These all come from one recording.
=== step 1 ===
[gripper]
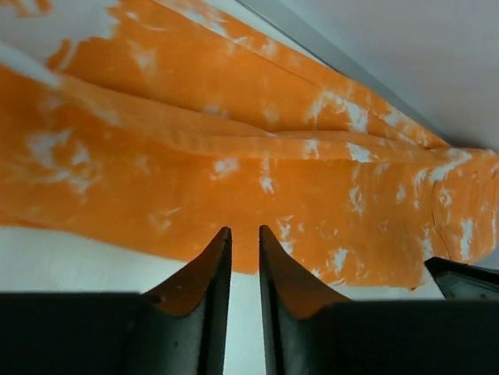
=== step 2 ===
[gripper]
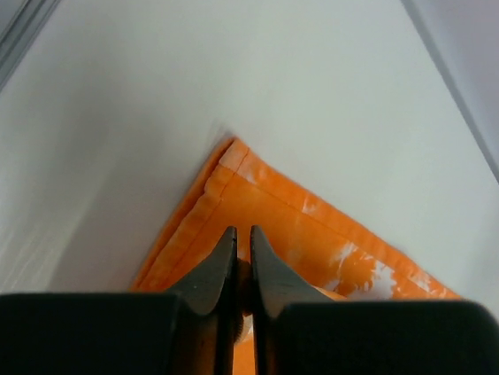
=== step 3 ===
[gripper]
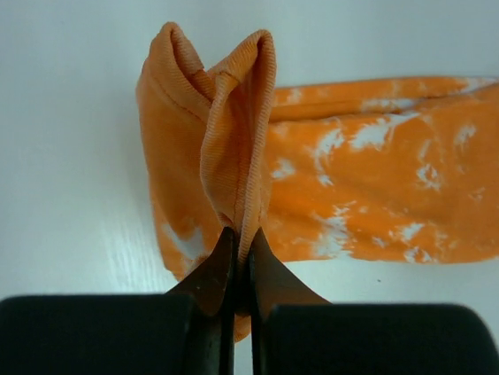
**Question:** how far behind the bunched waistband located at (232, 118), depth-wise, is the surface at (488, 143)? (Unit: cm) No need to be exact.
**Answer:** Around 28 cm

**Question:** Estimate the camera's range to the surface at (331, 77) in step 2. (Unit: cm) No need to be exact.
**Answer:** Around 25 cm

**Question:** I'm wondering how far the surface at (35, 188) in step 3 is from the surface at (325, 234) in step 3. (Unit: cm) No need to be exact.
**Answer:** Around 29 cm

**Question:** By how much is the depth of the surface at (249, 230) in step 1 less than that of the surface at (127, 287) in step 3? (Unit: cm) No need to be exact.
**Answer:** 8 cm

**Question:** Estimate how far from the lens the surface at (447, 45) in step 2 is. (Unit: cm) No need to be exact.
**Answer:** Around 34 cm

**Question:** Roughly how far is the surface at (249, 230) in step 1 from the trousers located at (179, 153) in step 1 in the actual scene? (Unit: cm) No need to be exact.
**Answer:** Around 8 cm

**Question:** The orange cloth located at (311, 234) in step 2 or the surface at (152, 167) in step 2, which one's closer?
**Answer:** The surface at (152, 167) in step 2

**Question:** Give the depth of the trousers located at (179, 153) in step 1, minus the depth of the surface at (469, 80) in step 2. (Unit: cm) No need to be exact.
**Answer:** -15 cm

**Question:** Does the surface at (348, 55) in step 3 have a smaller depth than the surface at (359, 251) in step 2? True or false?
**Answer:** False

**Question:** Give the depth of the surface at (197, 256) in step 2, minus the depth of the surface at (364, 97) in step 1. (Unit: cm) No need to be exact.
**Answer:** -16 cm

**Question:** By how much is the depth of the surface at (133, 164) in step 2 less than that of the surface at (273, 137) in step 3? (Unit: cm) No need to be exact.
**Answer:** 18 cm

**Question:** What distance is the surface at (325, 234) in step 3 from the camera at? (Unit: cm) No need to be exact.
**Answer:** Around 37 cm

